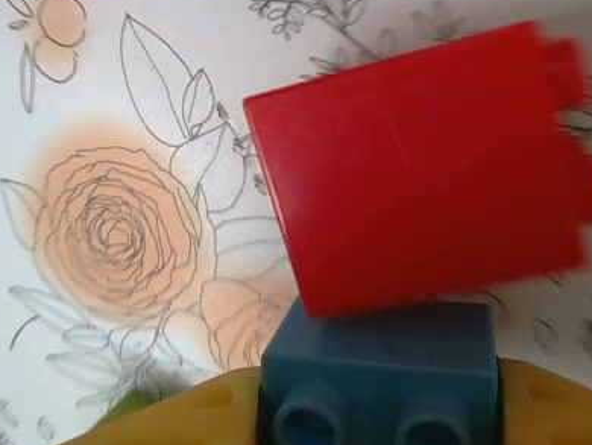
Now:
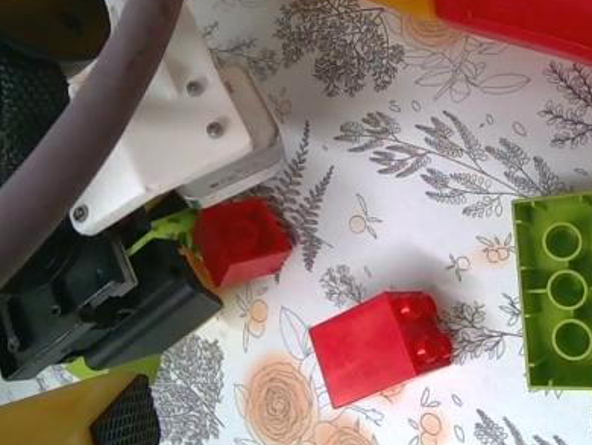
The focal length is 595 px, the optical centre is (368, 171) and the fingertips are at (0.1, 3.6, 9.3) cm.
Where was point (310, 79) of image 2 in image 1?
out of view
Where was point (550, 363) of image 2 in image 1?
out of view
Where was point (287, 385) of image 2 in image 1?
[138, 195]
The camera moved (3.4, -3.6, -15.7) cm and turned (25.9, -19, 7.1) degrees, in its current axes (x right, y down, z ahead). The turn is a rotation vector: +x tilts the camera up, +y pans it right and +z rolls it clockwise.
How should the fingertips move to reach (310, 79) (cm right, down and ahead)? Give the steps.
In image 1: out of view, so can't triangulate
Estimated depth ≈ 29.1 cm
Right of the camera = (x - centre x) × depth / focal length = (310 - 368) × 29.1 / 595 = -2.8 cm
Down from the camera = (y - centre y) × depth / focal length = (79 - 171) × 29.1 / 595 = -4.5 cm
Offset = (right, down, depth) - fingertips = (-2.8, -4.5, 29.1) - (0.1, 3.6, 9.3) = (-2.9, -8.1, 19.8) cm
Between the fingers? no
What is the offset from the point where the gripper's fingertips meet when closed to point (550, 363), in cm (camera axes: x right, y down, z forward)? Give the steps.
In image 1: out of view, so can't triangulate
Estimated depth ≈ 19.7 cm
Right of the camera = (x - centre x) × depth / focal length = (550 - 368) × 19.7 / 595 = 6.0 cm
Down from the camera = (y - centre y) × depth / focal length = (363 - 171) × 19.7 / 595 = 6.4 cm
Offset = (right, down, depth) - fingertips = (6.0, 6.4, 19.7) - (0.1, 3.6, 9.3) = (5.9, 2.8, 10.4) cm
Between the fingers? no
